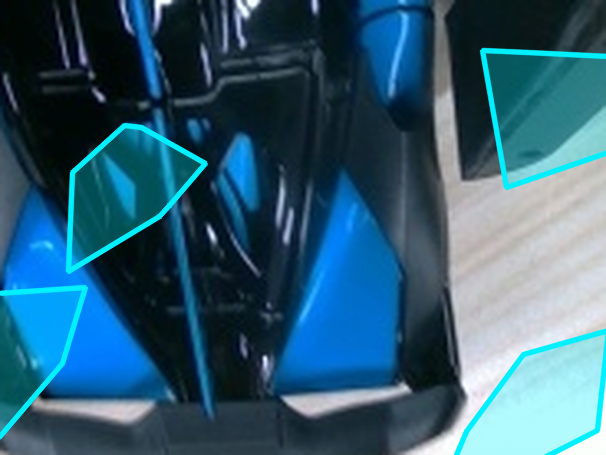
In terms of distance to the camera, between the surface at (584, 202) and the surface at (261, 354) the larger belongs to the surface at (584, 202).
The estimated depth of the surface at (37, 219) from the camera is 8.4 centimeters.
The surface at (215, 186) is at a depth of 7.7 centimeters.
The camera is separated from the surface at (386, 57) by 7.4 centimeters.
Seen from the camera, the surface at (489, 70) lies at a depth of 8.1 centimeters.
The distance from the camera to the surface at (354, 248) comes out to 9.2 centimeters.
